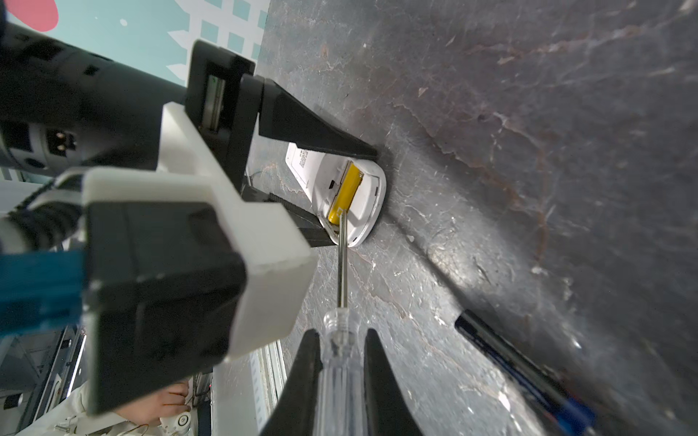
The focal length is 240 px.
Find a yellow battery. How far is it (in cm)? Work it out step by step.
Pixel: (352, 179)
Edges: (333, 224), (356, 167)
Apparent size = √((356 − 333)² + (224 − 167)²) = 61 px
Real size ≈ 4.0 cm
Depth = focal length × real size ÷ apparent size = 240 × 4.0 ÷ 61 = 15.7 cm
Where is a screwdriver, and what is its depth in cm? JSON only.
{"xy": [340, 420], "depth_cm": 6.2}
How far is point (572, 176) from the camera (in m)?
0.08
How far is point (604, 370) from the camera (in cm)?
7.2
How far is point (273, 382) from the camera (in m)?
0.29
